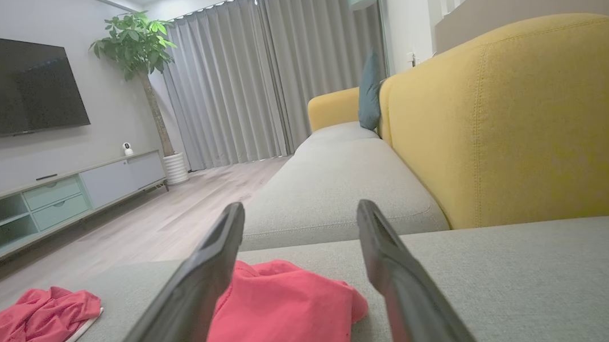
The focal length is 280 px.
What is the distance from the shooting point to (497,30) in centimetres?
52.0

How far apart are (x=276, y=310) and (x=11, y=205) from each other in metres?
2.41

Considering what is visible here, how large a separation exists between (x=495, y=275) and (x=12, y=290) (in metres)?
2.20

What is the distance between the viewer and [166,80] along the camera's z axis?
396.9 cm

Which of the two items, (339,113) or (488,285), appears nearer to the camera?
(488,285)

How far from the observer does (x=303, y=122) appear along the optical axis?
150.60 inches

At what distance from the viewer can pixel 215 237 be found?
3.52 inches

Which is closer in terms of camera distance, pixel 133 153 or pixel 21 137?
pixel 21 137

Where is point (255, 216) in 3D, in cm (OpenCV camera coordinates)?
(-13.0, 12.0, 73.6)

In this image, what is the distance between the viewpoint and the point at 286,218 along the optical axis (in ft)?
2.27

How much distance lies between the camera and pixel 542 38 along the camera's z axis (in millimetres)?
461

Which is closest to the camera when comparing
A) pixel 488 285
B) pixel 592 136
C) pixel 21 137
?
pixel 488 285

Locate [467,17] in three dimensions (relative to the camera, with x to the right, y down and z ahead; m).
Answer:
(0.671, -0.633, 1.185)

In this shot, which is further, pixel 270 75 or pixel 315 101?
pixel 270 75

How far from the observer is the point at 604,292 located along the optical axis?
0.25 m

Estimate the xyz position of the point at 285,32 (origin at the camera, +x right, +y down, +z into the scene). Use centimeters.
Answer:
(-23.9, -174.0, 361.5)

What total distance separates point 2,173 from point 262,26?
3.02 metres

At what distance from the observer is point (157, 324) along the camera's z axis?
0.06 m

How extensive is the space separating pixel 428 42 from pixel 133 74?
3196 millimetres

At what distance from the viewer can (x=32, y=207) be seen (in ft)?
5.84

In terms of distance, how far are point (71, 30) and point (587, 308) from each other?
3775 millimetres

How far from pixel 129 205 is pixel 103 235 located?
2.773ft

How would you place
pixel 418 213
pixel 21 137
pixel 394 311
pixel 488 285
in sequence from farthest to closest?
pixel 21 137, pixel 418 213, pixel 488 285, pixel 394 311
